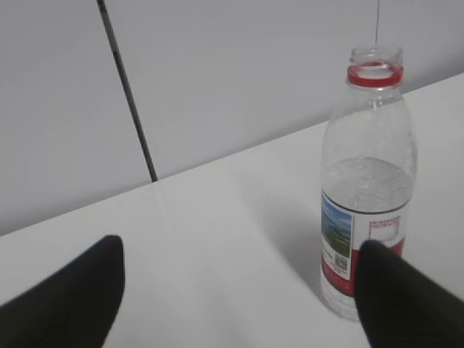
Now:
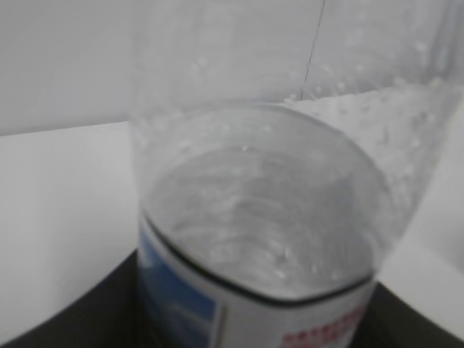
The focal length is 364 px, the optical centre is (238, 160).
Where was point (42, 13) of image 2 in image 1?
[199, 104]
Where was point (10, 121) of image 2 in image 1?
[192, 165]
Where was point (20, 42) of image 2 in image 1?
[191, 123]
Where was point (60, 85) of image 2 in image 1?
[213, 139]
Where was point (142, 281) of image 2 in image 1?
on the gripper
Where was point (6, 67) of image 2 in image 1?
[187, 137]
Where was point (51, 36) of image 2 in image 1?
[205, 114]
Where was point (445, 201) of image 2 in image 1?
out of view
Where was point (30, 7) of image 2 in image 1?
[193, 104]
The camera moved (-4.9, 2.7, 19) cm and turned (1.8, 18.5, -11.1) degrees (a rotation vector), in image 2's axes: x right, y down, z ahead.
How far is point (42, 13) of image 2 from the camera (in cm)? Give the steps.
In image 1: (199, 104)
Lens distortion: small
Without the rotation = (199, 104) rotated by (-1.8, -18.5, 11.1) degrees = (85, 92)
Disparity in y = 92 - 13 = 79 px
Pixels from centre = 92 - 160 = -68 px
Depth = (focal length * move down - pixels from centre * move ahead) / disparity = (364 * 2.7 - (-68) * 19) / 79 = (982.8 - (-1292)) / 79 = 2274.8 / 79 = 28.8 cm
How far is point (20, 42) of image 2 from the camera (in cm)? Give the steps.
In image 1: (191, 123)
Lens distortion: small
Without the rotation = (191, 123) rotated by (-1.8, -18.5, 11.1) degrees = (71, 110)
Disparity in y = 110 - 42 = 68 px
Pixels from centre = 110 - 160 = -50 px
Depth = (focal length * move down - pixels from centre * move ahead) / disparity = (364 * 2.7 - (-50) * 19) / 68 = (982.8 - (-950)) / 68 = 1932.8 / 68 = 28.4 cm
